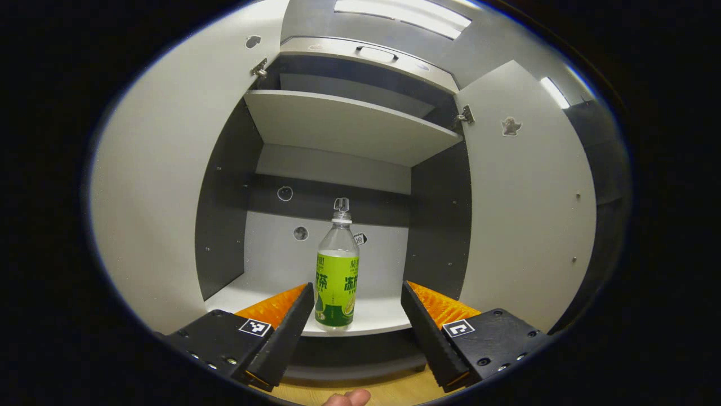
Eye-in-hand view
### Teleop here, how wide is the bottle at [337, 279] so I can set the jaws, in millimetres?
The span of the bottle at [337, 279] from edge to edge is 55 mm.

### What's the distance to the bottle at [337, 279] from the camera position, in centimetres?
The camera sees the bottle at [337, 279] at a depth of 21.4 cm.

